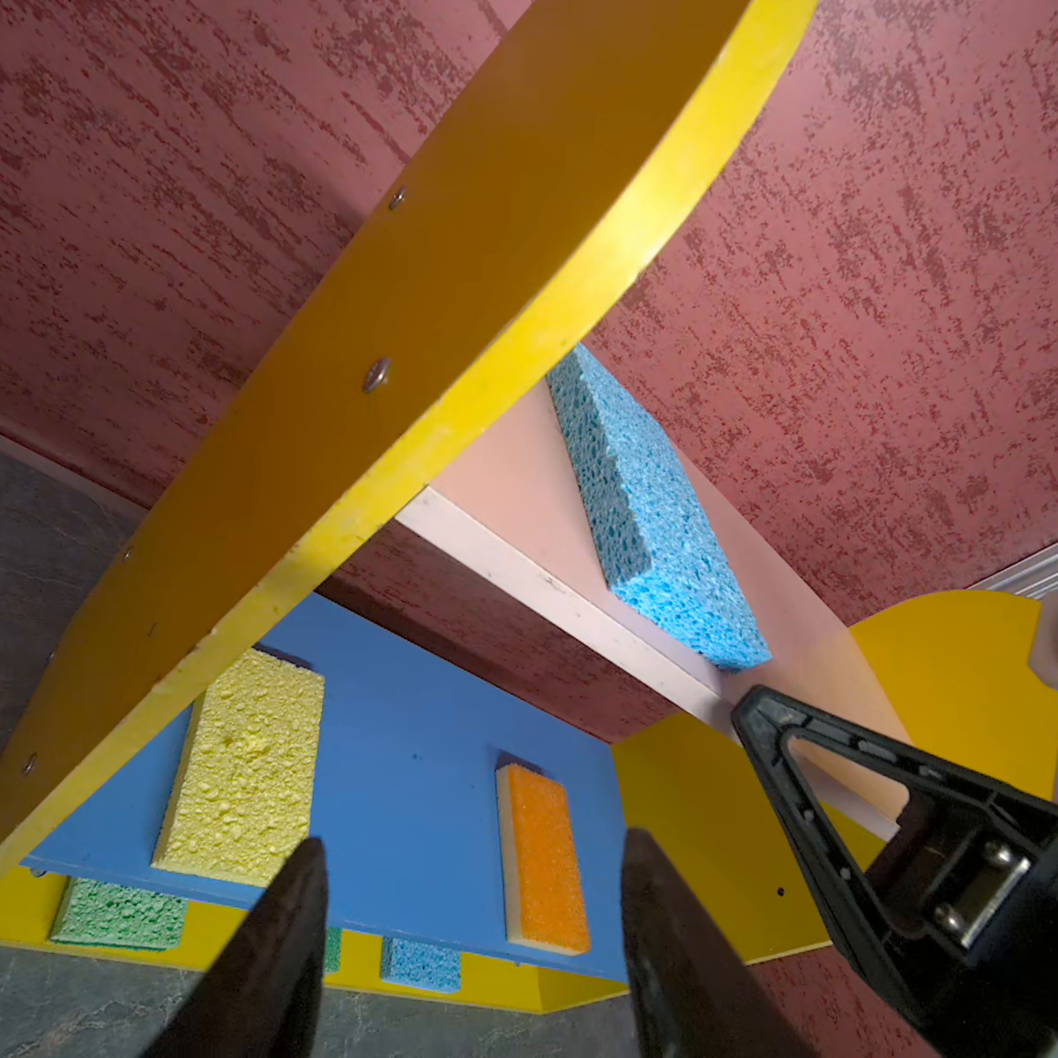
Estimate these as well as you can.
> From the viewpoint of someone facing the lens, which side is the yellow sponge near 237,817 on when compared to the blue sponge near 654,538, right or left?
Right.
> Of the two sideways gaps around the yellow sponge near 237,817, is the gap to the left border the smaller one?
Yes.
> Reading the image from its top edge downward, does the yellow sponge near 237,817 come before the blue sponge near 654,538?
No.
